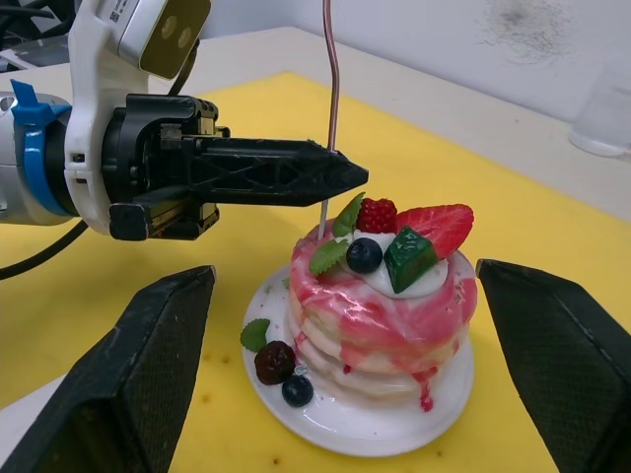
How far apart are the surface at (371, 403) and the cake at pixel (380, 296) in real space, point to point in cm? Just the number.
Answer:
5.5
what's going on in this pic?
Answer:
A black robot gripper holds a thin copper-colored rod next to a pink-glazed, fruit-topped dessert on a white plate, on a yellow surface.
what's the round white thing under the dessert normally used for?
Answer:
Serving food
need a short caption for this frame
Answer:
Robot gripper over a berry-topped dessert
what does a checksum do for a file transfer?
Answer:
It lets you check that the data wasn't corrupted along the way.
